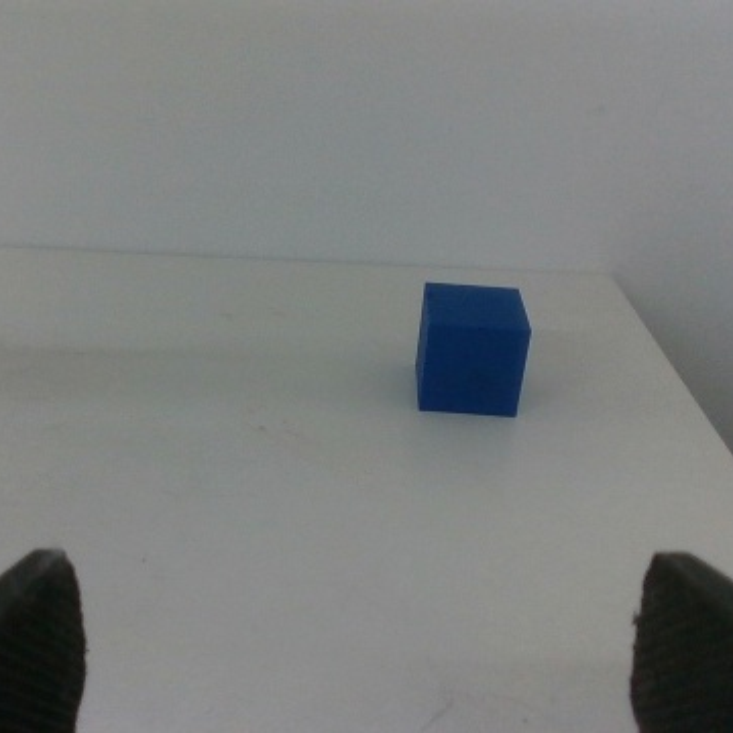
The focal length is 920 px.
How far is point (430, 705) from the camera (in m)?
0.30
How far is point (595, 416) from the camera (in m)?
0.47
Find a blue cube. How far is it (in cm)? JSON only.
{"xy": [473, 349], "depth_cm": 45.1}
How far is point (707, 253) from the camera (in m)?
0.64
